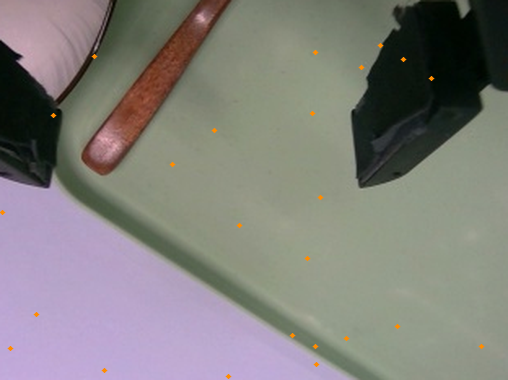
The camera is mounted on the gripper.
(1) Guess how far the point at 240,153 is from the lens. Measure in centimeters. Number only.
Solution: 16.8
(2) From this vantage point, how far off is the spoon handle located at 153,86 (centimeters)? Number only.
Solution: 14.8
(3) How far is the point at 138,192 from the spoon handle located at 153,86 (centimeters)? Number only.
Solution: 5.4
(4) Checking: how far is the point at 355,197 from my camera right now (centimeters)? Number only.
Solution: 18.1
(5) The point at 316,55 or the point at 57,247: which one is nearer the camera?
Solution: point at 316,55
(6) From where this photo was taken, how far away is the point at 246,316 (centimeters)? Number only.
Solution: 21.7
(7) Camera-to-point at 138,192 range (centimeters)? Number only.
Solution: 17.4
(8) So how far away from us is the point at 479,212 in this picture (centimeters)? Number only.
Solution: 18.9
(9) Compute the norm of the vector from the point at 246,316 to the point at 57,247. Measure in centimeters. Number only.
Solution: 11.7
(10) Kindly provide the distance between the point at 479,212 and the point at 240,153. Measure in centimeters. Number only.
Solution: 12.9
